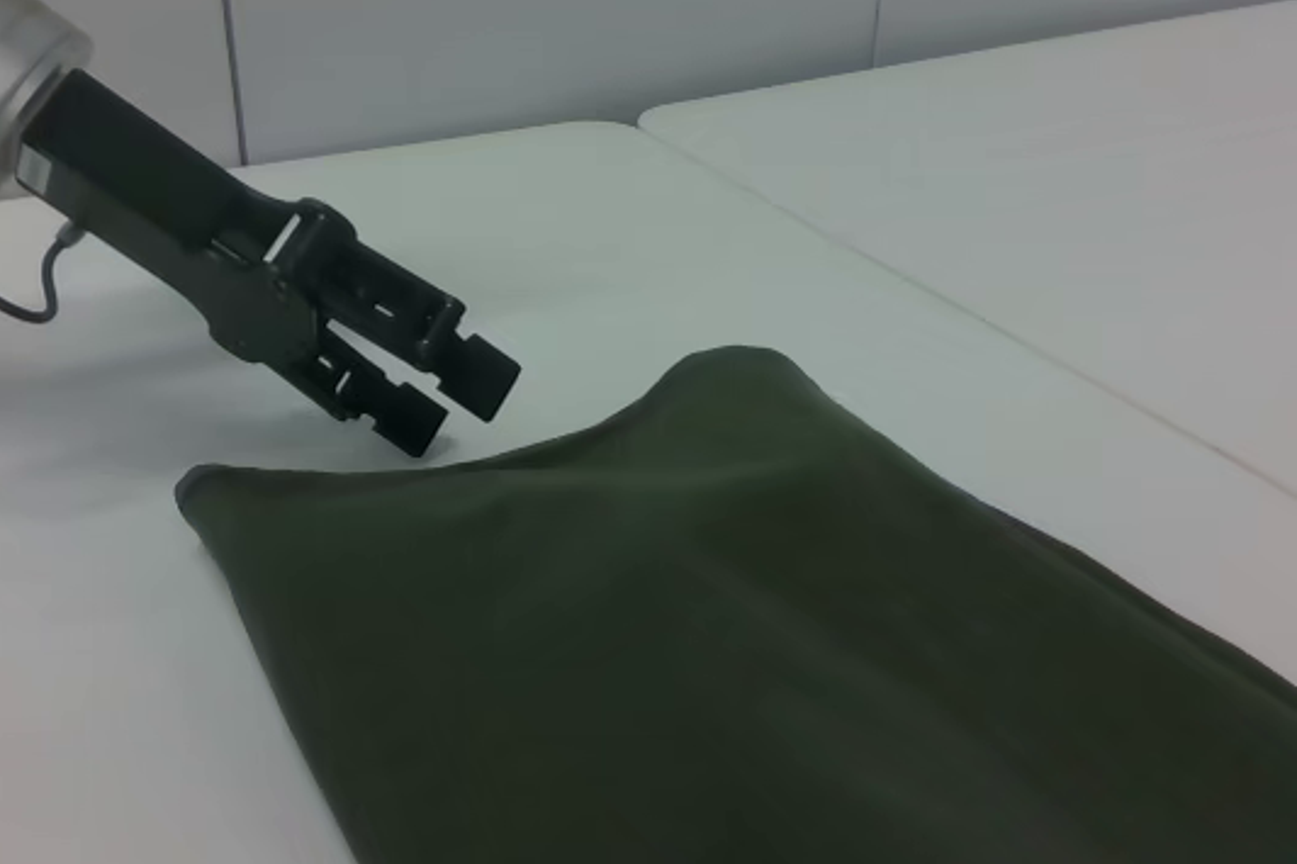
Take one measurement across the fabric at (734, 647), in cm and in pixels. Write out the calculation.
Physical size ~ 25.5 cm
Edges: (256, 647), (1232, 647)
Size in the image = 1232 - 256 = 976 px
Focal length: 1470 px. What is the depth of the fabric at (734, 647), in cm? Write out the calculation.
Distance = focal length * physical size / size in the image = 1470 * 25.5 / 976 = 38.4 cm
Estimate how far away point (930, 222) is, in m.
0.67
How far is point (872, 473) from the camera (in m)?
0.47
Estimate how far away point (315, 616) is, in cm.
39.7
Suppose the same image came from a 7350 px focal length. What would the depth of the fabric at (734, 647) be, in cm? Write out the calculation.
Distance = focal length * physical size / size in the image = 7350 * 25.5 / 976 = 192.0 cm
